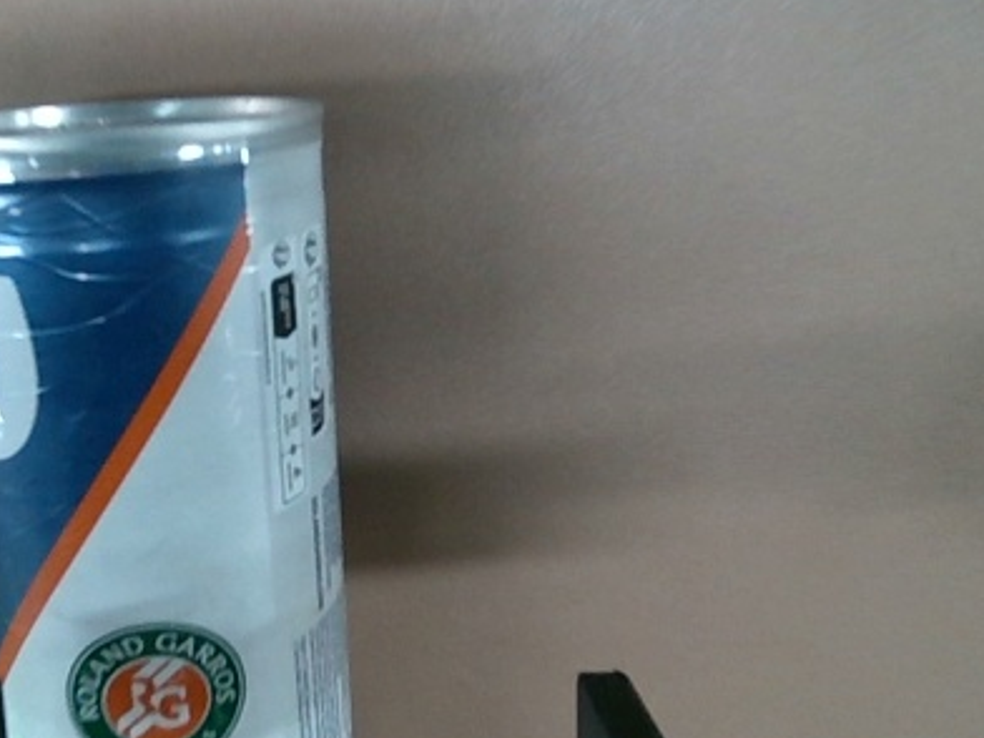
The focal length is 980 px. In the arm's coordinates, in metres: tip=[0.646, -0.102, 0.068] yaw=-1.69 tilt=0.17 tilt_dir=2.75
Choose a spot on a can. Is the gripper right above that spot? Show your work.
Can: at (166, 561)
Going straight down, the gripper lands at: (300, 647)
Offset right in the picture ≈ -0.021 m
Offset up in the picture ≈ 0.024 m
Picture right, in the arm's axes = (cos(yaw), sin(yaw)) = (cos(-1.69), sin(-1.69)) = (-0.119, -0.993)
Picture up, in the arm's axes = (-sin(yaw), cos(yaw)) = (0.993, -0.119)
Move = offset right · picture right + offset up · picture up = -0.021 · (-0.119, -0.993) + 0.024 · (0.993, -0.119) = (0.026, 0.018) m
Goal = tip + move = (0.646, -0.102) + (0.026, 0.018) = (0.672, -0.084) m
Length of the move = √(0.026² + 0.018²) = 0.032 m
Lined up (within 0.02 m)? 0.032 ≥ 0.02, so no
